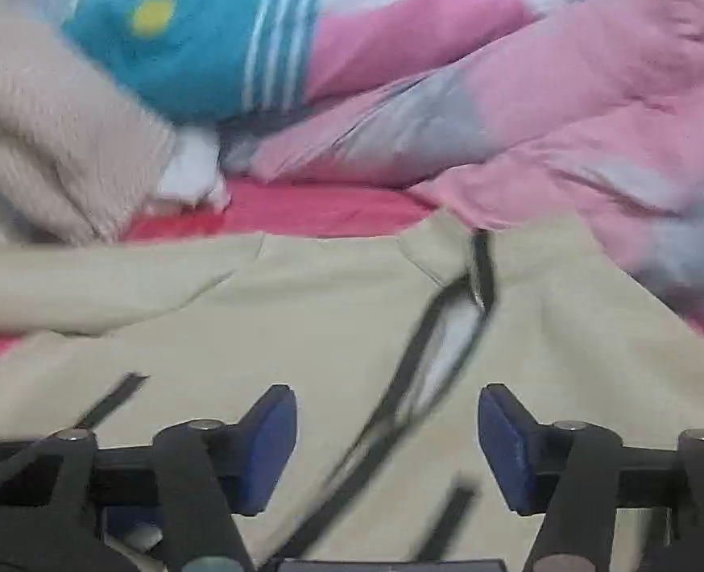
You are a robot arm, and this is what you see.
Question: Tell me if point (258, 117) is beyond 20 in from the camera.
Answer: Yep.

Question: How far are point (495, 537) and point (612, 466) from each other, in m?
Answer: 0.208 m.

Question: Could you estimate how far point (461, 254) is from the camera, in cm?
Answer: 49.5 cm.

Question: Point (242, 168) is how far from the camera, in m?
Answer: 0.710 m.

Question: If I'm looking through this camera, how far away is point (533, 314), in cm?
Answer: 44.3 cm.

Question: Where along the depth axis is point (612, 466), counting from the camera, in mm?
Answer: 81 mm.

